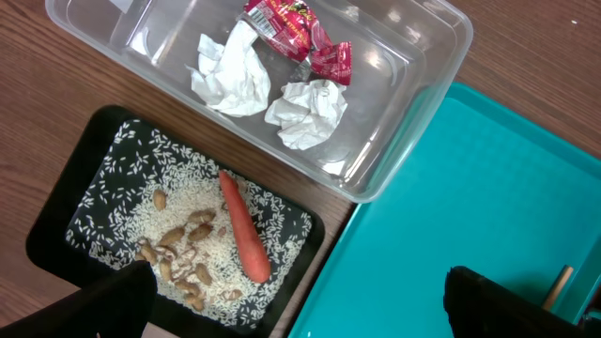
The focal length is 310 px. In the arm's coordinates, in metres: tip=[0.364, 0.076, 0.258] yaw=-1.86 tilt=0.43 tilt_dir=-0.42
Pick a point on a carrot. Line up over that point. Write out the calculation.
Carrot: pixel (251, 250)
Spot straight below the gripper: (287, 192)
Offset right in the image ≈ -0.039 m
Offset up in the image ≈ -0.059 m
Image right, in the arm's axes = (cos(yaw), sin(yaw)) = (cos(-1.86), sin(-1.86)) = (-0.285, -0.958)
Image up, in the arm's axes = (-sin(yaw), cos(yaw)) = (0.958, -0.285)
Move = offset right × image right + offset up × image up = -0.039 × (-0.285, -0.958) + (-0.059) × (0.958, -0.285) = (-0.045, 0.054) m
New position = tip + move = (0.364, 0.076) + (-0.045, 0.054) = (0.319, 0.130) m
Length of the move = √((-0.045)² + 0.054²) = 0.070 m
Lined up already (within 0.02 m)? 0.070 ≥ 0.02, so no
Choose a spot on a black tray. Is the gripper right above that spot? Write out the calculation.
Black tray: pixel (66, 261)
Spot straight below the gripper: (287, 192)
Offset right in the image ≈ -0.251 m
Offset up in the image ≈ -0.081 m
Image right, in the arm's axes = (cos(yaw), sin(yaw)) = (cos(-1.86), sin(-1.86)) = (-0.285, -0.958)
Image up, in the arm's axes = (-sin(yaw), cos(yaw)) = (0.958, -0.285)
Move = offset right × image right + offset up × image up = -0.251 × (-0.285, -0.958) + (-0.081) × (0.958, -0.285) = (-0.006, 0.264) m
New position = tip + move = (0.364, 0.076) + (-0.006, 0.264) = (0.358, 0.340) m
Length of the move = √((-0.006)² + 0.264²) = 0.264 m
Lined up (within 0.02 m)? 0.264 ≥ 0.02, so no
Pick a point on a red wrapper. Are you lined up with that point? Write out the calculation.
Red wrapper: pixel (283, 19)
Spot straight below the gripper: (287, 192)
Offset right in the image ≈ -0.007 m
Offset up in the image ≈ 0.185 m
Image right, in the arm's axes = (cos(yaw), sin(yaw)) = (cos(-1.86), sin(-1.86)) = (-0.285, -0.958)
Image up, in the arm's axes = (-sin(yaw), cos(yaw)) = (0.958, -0.285)
Move = offset right × image right + offset up × image up = -0.007 × (-0.285, -0.958) + 0.185 × (0.958, -0.285) = (0.179, -0.046) m
New position = tip + move = (0.364, 0.076) + (0.179, -0.046) = (0.543, 0.030) m
Length of the move = √(0.179² + (-0.046)²) = 0.185 m
Lined up (within 0.02 m)? 0.185 ≥ 0.02, so no
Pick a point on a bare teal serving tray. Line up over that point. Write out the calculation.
Bare teal serving tray: pixel (486, 206)
Spot straight below the gripper: (287, 192)
Offset right in the image ≈ 0.241 m
Offset up in the image ≈ -0.015 m
Image right, in the arm's axes = (cos(yaw), sin(yaw)) = (cos(-1.86), sin(-1.86)) = (-0.285, -0.958)
Image up, in the arm's axes = (-sin(yaw), cos(yaw)) = (0.958, -0.285)
Move = offset right × image right + offset up × image up = 0.241 × (-0.285, -0.958) + (-0.015) × (0.958, -0.285) = (-0.083, -0.227) m
New position = tip + move = (0.364, 0.076) + (-0.083, -0.227) = (0.281, -0.151) m
Length of the move = √((-0.083)² + (-0.227)²) = 0.242 m
Lined up already (within 0.02 m)? 0.242 ≥ 0.02, so no
